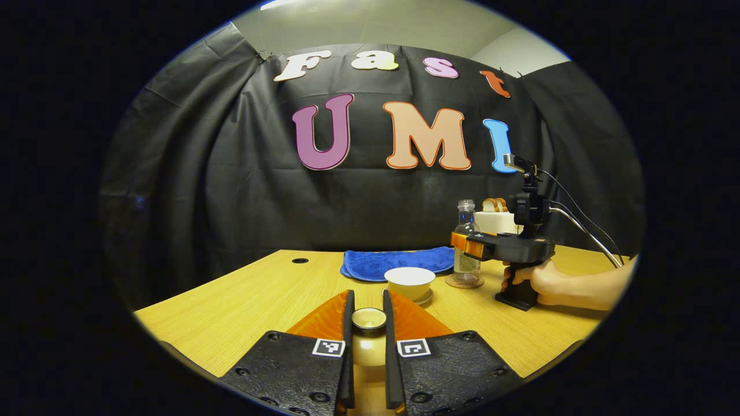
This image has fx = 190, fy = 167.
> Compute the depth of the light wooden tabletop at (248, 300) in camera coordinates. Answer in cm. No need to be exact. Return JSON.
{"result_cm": 26}
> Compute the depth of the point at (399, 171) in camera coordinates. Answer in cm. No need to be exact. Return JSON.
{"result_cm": 66}
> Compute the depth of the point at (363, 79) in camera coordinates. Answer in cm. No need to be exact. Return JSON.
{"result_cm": 64}
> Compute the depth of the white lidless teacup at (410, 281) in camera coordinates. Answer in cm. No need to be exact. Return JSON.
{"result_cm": 28}
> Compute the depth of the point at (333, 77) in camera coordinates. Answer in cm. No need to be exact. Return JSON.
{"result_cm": 64}
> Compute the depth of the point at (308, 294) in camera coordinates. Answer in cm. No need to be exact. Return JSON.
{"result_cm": 32}
